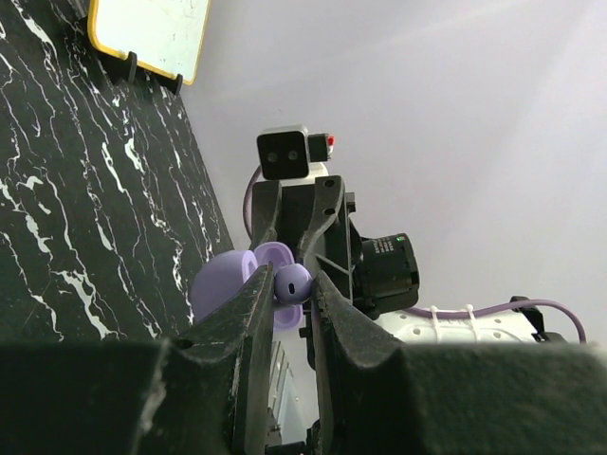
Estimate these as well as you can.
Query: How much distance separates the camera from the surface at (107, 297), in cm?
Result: Approximately 31.2 cm
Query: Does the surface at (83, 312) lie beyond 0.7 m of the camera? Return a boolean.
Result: False
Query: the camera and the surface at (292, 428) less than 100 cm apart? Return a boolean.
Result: True
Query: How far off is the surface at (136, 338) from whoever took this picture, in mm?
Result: Approximately 332 mm
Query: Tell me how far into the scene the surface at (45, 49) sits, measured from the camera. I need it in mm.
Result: Approximately 321 mm
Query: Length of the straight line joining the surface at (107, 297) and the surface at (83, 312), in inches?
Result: Approximately 1.3 in
